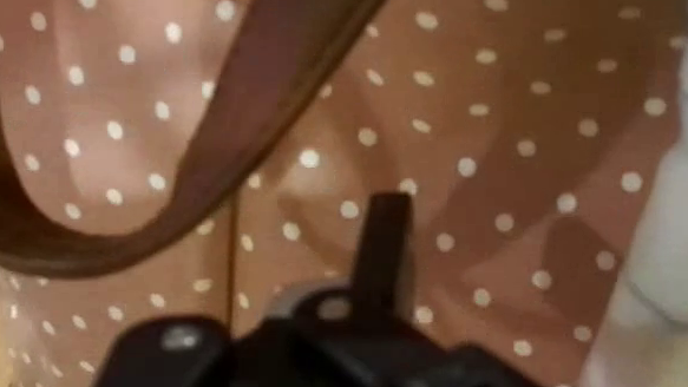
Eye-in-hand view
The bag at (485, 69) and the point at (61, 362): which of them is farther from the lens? The point at (61, 362)
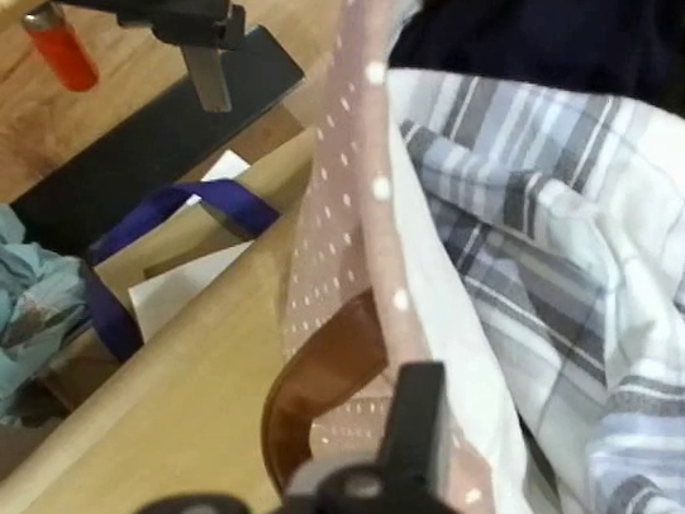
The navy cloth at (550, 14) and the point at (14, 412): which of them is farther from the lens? The point at (14, 412)
